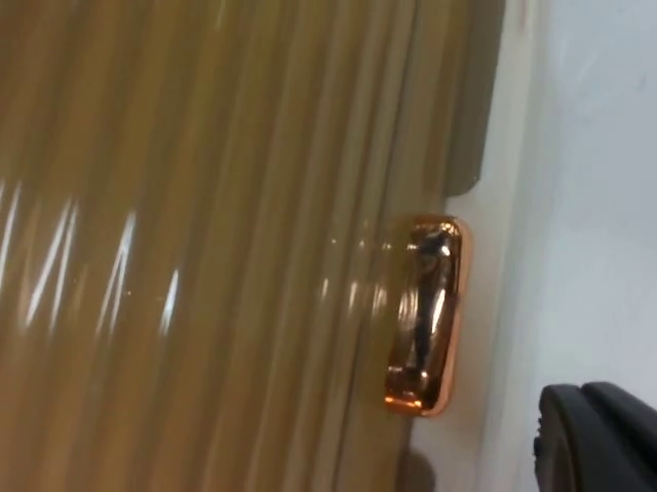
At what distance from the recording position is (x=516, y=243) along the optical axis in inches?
10.51

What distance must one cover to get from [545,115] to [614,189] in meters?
0.04

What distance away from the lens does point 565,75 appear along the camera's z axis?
27.4cm

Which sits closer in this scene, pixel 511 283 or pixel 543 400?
pixel 543 400

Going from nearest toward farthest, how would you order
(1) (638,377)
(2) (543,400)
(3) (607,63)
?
(2) (543,400) → (1) (638,377) → (3) (607,63)

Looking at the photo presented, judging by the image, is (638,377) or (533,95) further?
(533,95)

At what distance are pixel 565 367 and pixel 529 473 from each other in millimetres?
43

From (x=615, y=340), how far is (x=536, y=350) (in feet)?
0.10

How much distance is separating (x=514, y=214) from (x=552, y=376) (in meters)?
0.07

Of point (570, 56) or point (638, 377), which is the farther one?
point (570, 56)

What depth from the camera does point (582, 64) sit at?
271 mm

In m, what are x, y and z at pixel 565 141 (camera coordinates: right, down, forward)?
(0.098, -0.049, 0.267)

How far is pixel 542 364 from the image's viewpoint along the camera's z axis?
0.25 m

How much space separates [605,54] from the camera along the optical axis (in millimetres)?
268

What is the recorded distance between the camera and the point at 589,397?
0.358 ft

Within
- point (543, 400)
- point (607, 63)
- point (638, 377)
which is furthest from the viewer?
point (607, 63)

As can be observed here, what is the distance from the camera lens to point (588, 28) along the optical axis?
27.3 cm

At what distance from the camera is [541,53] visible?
282 mm

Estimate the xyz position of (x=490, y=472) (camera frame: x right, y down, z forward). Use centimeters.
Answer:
(6.2, 8.5, 25.0)

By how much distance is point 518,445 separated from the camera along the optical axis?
249mm

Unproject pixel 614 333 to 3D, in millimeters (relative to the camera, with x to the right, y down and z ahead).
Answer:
(107, 29, 241)

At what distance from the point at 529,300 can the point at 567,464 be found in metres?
0.16

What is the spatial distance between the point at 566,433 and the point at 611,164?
184 mm
